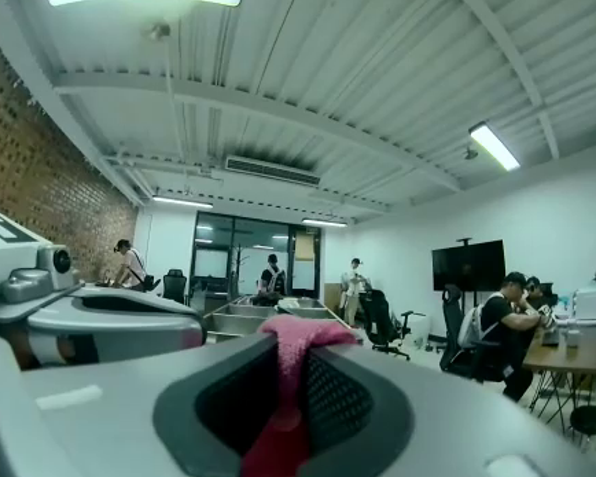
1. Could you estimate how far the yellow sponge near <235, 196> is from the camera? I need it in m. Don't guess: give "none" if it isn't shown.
none
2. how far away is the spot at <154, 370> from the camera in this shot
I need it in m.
0.058
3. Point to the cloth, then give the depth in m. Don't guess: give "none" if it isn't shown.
<298, 342>, 0.094m
